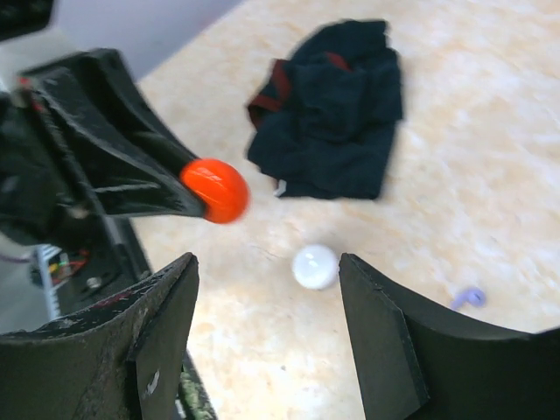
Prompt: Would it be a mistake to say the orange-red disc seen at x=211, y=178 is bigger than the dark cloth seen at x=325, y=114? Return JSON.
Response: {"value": "yes"}

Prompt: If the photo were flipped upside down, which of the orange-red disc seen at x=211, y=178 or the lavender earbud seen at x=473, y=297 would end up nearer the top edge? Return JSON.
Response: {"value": "the lavender earbud"}

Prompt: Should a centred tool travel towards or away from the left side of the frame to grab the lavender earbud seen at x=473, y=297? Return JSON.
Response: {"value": "away from"}

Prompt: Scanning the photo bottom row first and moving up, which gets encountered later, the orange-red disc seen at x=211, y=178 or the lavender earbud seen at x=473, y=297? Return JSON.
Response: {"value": "the orange-red disc"}

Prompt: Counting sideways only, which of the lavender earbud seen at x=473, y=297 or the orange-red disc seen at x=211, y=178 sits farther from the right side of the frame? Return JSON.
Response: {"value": "the orange-red disc"}

